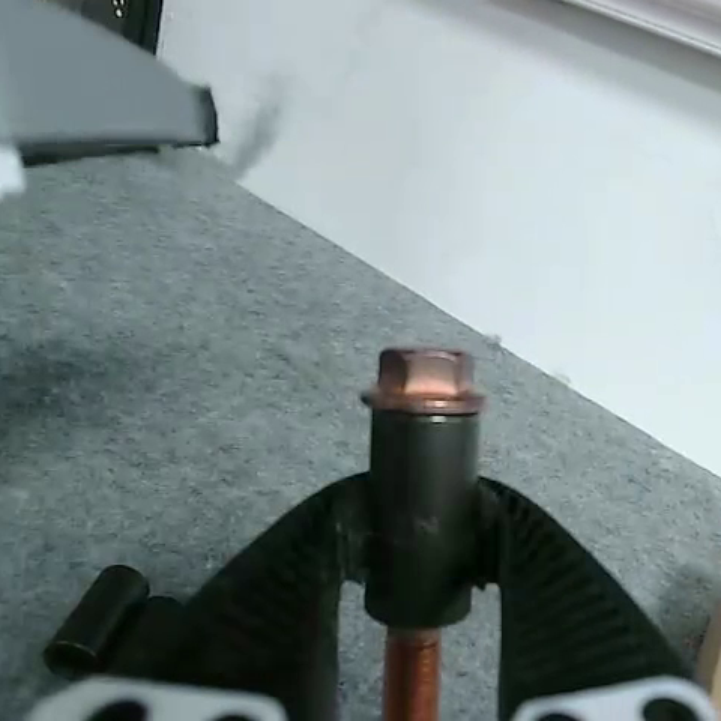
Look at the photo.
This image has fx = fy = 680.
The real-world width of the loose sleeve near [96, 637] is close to 0.7 inches.
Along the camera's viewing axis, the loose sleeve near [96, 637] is 8.5 inches out.
